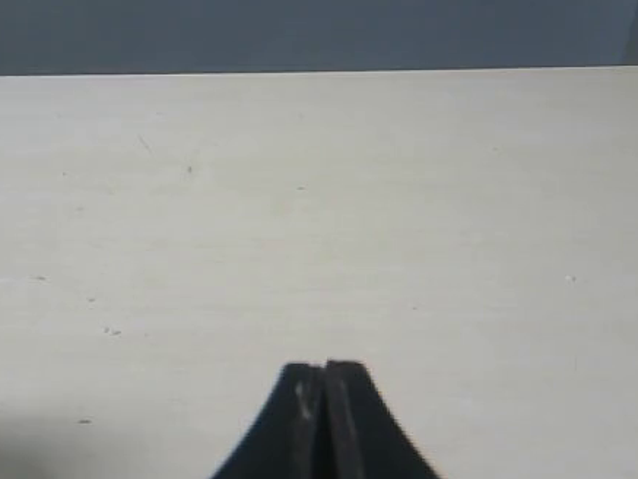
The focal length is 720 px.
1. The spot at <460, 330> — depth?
385 mm
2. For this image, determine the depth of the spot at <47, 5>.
886 mm
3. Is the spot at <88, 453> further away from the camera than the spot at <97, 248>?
No
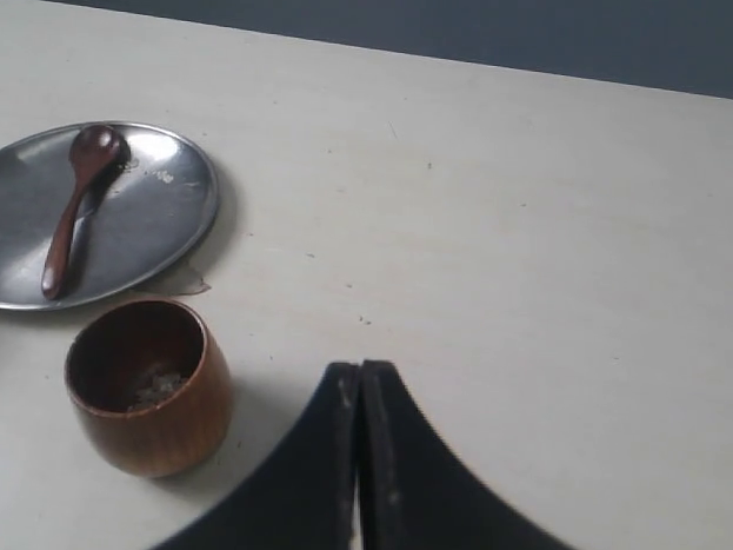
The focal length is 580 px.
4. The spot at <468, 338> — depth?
384 mm
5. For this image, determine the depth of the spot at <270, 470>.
78 mm
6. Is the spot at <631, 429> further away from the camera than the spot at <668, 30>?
No
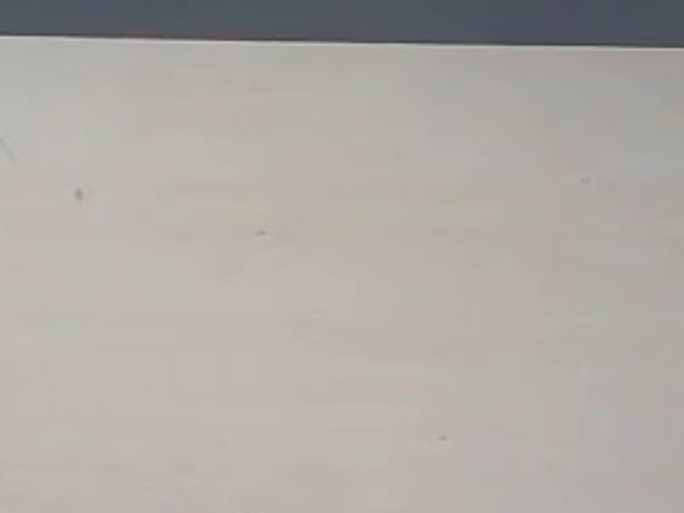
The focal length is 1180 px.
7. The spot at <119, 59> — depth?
647 mm
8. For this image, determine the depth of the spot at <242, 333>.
442 mm
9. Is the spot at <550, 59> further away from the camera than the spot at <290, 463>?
Yes
